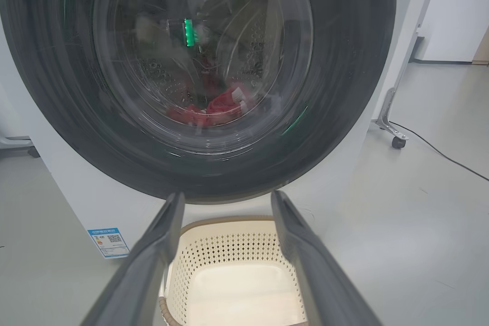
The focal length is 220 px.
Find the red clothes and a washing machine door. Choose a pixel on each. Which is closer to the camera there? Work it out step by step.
Red clothes: at (214, 109), depth ≈ 43.9 cm
Washing machine door: at (70, 136), depth ≈ 30.7 cm
Compare the depths: 30.7 < 43.9
Answer: washing machine door
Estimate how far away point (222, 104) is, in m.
0.44
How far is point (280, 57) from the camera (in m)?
0.35
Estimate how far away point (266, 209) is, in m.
0.49
